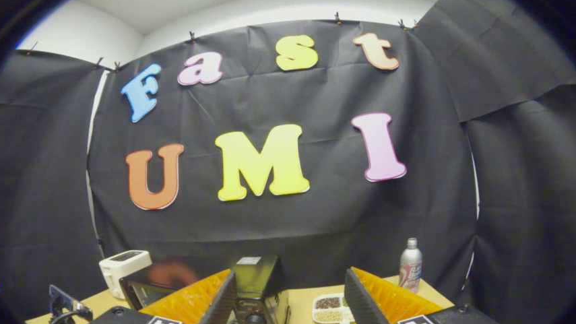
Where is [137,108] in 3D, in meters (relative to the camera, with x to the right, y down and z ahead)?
(-0.770, -0.344, 0.885)

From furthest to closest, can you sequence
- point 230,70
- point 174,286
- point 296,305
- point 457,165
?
point 230,70 → point 457,165 → point 296,305 → point 174,286

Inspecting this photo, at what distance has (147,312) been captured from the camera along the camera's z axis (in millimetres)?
64

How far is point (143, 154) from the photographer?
2.682 feet

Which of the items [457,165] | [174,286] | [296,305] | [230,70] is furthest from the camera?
[230,70]

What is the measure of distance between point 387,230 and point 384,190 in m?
0.171

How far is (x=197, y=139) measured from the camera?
835 millimetres

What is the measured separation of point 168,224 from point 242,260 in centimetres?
48.9

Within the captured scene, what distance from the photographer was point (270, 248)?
28.70 inches

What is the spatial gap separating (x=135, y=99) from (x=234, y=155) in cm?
71.7

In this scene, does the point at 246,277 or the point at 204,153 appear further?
the point at 204,153

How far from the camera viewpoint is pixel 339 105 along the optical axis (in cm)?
82.7

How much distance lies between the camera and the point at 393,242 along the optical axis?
695mm

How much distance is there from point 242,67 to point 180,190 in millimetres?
678

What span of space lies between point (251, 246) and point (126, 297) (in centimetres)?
51.8

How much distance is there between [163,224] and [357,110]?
0.965m

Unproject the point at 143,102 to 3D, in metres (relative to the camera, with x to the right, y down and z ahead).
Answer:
(-0.728, -0.378, 0.887)

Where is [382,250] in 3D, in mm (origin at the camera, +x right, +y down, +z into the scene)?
(360, 366, 694)

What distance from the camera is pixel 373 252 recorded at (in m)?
0.696

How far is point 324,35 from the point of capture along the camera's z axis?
3.042 feet

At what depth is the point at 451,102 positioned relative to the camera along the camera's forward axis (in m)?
0.758

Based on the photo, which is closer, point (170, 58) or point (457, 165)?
point (457, 165)
